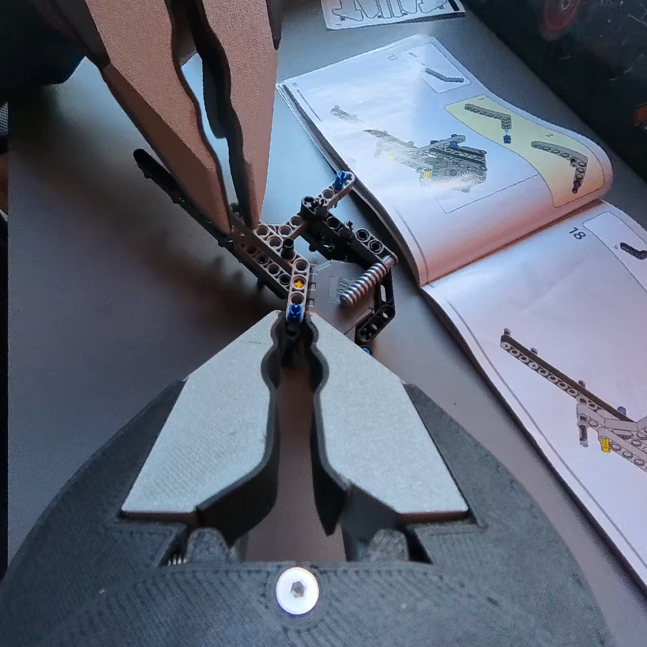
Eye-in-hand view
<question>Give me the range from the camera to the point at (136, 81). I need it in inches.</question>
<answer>Around 4.7 inches.</answer>
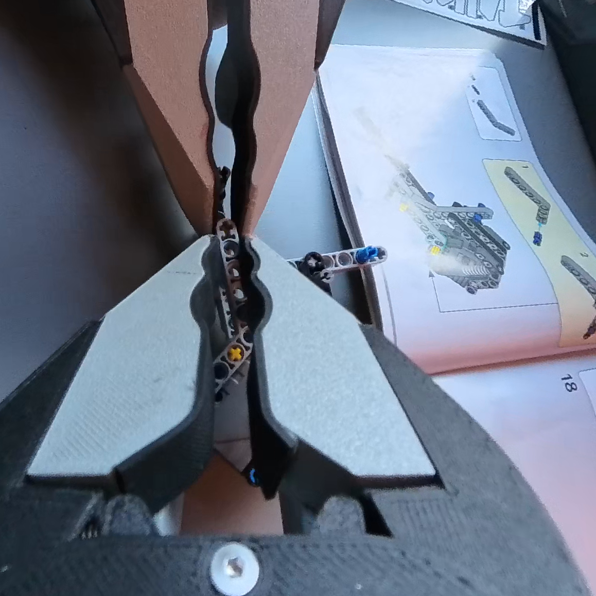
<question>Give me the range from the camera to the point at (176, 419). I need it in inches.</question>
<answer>Around 2.8 inches.</answer>
